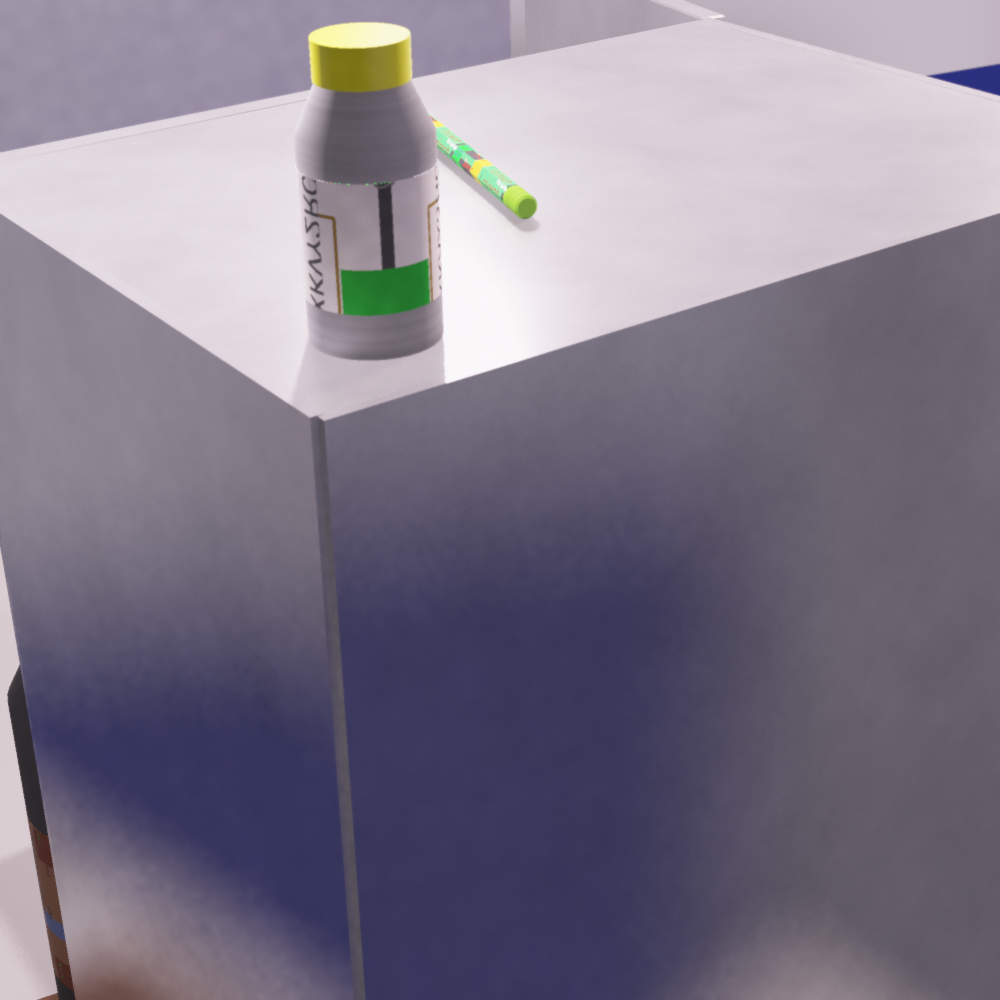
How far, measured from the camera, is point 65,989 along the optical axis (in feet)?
3.673

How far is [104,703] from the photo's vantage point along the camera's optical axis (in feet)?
2.554

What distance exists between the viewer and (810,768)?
748 mm

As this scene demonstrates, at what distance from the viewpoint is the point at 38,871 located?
3.572 feet

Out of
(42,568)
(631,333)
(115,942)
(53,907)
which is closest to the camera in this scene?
(631,333)

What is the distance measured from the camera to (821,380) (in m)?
0.664

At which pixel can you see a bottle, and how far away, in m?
[368, 198], 0.554 m

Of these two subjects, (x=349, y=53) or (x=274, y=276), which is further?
(x=274, y=276)

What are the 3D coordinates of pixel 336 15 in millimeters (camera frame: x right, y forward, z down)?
(-429, 4893, -1272)

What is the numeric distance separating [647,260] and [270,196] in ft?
0.527

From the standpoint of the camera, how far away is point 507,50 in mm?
5728

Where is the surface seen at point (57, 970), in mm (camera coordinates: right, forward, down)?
(-266, 1119, 282)

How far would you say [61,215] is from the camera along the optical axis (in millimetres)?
707

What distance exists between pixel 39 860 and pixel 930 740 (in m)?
0.544

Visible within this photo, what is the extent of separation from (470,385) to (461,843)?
17.0 centimetres

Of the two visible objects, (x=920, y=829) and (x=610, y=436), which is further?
(x=920, y=829)

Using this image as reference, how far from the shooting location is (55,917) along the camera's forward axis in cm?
109.1

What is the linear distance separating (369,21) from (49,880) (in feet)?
13.899
